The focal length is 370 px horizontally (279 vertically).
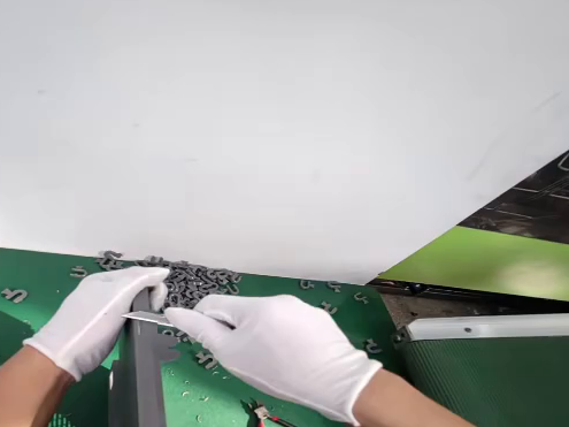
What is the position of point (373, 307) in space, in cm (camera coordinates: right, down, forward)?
(21.6, 30.9, 92.6)

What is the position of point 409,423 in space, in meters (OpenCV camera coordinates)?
(0.072, 0.156, 0.198)

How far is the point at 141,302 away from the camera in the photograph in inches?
10.52

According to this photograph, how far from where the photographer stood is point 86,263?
26.95 inches

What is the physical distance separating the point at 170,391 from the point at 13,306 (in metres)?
0.347

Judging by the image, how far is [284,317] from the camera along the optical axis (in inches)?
9.17

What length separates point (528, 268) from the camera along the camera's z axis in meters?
1.660

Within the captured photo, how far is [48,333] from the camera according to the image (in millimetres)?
224

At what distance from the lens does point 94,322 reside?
235 mm

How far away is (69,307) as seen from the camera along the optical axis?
0.812 feet

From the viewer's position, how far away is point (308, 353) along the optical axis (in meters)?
0.218

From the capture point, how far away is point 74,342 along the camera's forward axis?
22.1 cm

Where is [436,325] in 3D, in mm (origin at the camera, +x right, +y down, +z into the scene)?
(299, 301, 770)

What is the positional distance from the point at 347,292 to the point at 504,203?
941 millimetres
